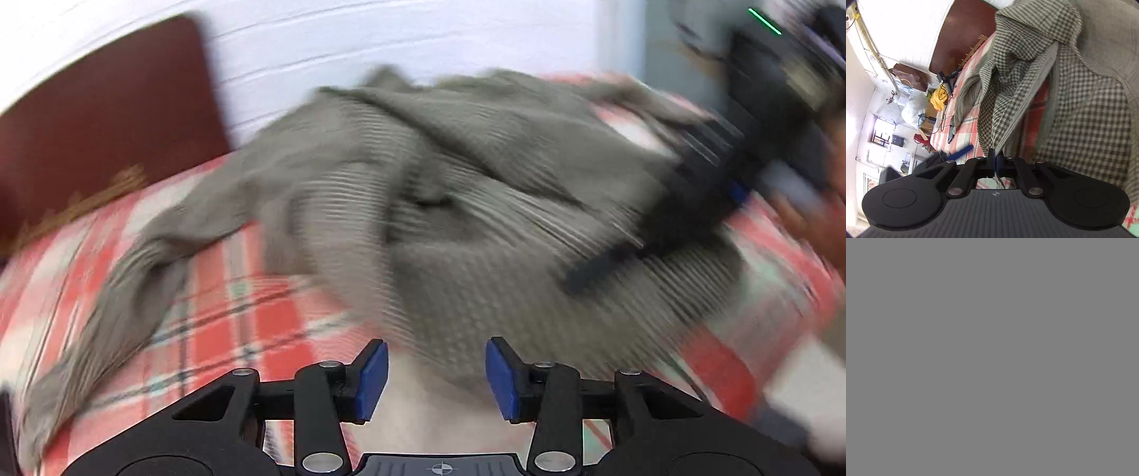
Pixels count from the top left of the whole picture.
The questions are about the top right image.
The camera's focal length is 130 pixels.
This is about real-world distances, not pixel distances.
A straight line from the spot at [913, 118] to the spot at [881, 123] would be 136.5 cm long.
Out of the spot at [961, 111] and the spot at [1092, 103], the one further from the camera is the spot at [961, 111].
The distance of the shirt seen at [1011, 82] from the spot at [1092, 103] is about 12.1 cm.
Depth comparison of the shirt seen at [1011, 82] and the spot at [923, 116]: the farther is the spot at [923, 116].
